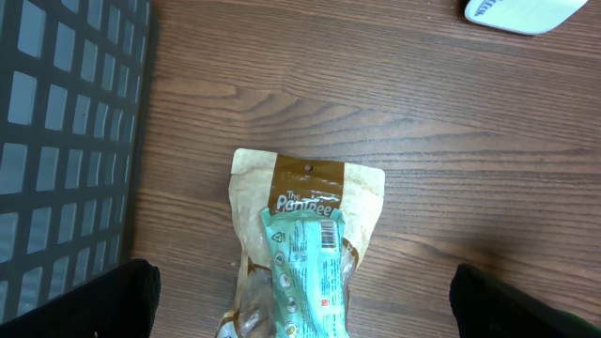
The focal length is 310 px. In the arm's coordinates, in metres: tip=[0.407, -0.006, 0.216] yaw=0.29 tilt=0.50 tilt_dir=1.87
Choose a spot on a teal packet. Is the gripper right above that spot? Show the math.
Teal packet: at (303, 233)
Where the gripper would land: (301, 215)
Error right in the image ≈ 0.002 m
Error up in the image ≈ -0.014 m
Image right, in the arm's axes = (cos(yaw), sin(yaw)) = (cos(0.29), sin(0.29)) = (0.958, 0.286)
Image up, in the arm's axes = (-sin(yaw), cos(yaw)) = (-0.286, 0.958)
Move = error right · image right + error up · image up = 0.002 · (0.958, 0.286) + (-0.014) · (-0.286, 0.958) = (0.006, -0.013) m
Target = tip + move = (0.407, -0.006) + (0.006, -0.013) = (0.413, -0.019) m
Distance to move = √(0.006² + (-0.013)²) = 0.014 m
Lined up (within 0.02 m)? 0.014 < 0.02, so yes
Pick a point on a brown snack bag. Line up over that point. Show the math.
Brown snack bag: at (283, 183)
Where the gripper would land: (301, 215)
Error right in the image ≈ -0.018 m
Error up in the image ≈ 0.028 m
Image right, in the arm's axes = (cos(yaw), sin(yaw)) = (cos(0.29), sin(0.29)) = (0.958, 0.286)
Image up, in the arm's axes = (-sin(yaw), cos(yaw)) = (-0.286, 0.958)
Move = error right · image right + error up · image up = -0.018 · (0.958, 0.286) + 0.028 · (-0.286, 0.958) = (-0.025, 0.022) m
Target = tip + move = (0.407, -0.006) + (-0.025, 0.022) = (0.382, 0.016) m
Distance to move = √((-0.025)² + 0.022²) = 0.033 m
Already lined up (within 0.02 m)? 0.033 ≥ 0.02, so no
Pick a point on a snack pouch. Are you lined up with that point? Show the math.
Snack pouch: at (310, 192)
Where the gripper would land: (301, 215)
Error right in the image ≈ 0.008 m
Error up in the image ≈ 0.021 m
Image right, in the arm's axes = (cos(yaw), sin(yaw)) = (cos(0.29), sin(0.29)) = (0.958, 0.286)
Image up, in the arm's axes = (-sin(yaw), cos(yaw)) = (-0.286, 0.958)
Move = error right · image right + error up · image up = 0.008 · (0.958, 0.286) + 0.021 · (-0.286, 0.958) = (0.002, 0.022) m
Target = tip + move = (0.407, -0.006) + (0.002, 0.022) = (0.409, 0.016) m
Distance to move = √(0.002² + 0.022²) = 0.022 m
Lined up (within 0.02 m)? 0.022 ≥ 0.02, so no
